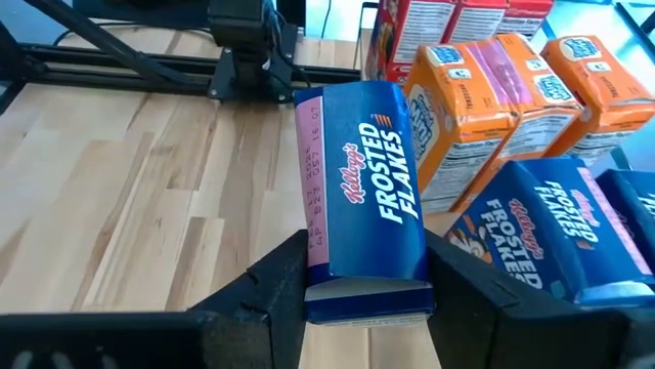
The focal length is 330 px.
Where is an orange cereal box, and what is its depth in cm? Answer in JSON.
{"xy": [542, 98], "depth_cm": 19.6}
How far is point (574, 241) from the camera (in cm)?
14.2
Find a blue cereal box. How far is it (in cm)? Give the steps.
Pixel: (369, 288)
Edge pixels: (305, 207), (419, 201)
Apparent size = sqrt((419 - 305)^2 + (207 - 201)^2) = 114 px
Physical size: about 3.1 cm
Depth = focal length * physical size / apparent size = 330 * 3.1 / 114 = 9.0 cm
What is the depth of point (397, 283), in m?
0.085
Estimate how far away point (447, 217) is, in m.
0.285
